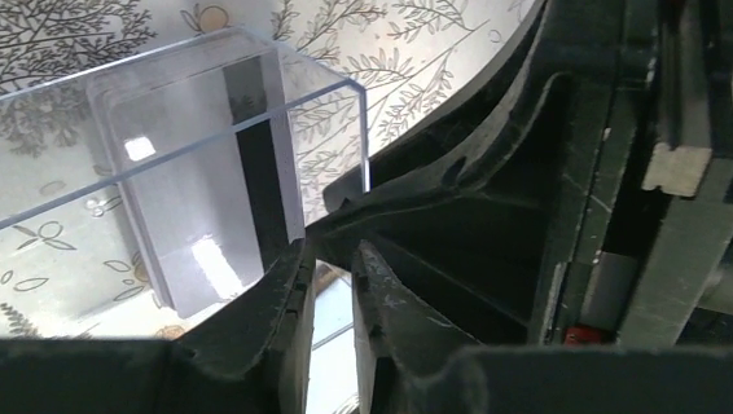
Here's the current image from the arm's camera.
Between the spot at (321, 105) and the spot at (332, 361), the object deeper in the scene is the spot at (332, 361).
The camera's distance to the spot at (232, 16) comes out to 18 cm.
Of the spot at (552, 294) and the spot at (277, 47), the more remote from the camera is the spot at (277, 47).
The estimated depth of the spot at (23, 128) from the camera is 16 cm.
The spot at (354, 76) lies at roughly 23 cm from the camera.
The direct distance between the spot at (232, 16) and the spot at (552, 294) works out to 13 cm.
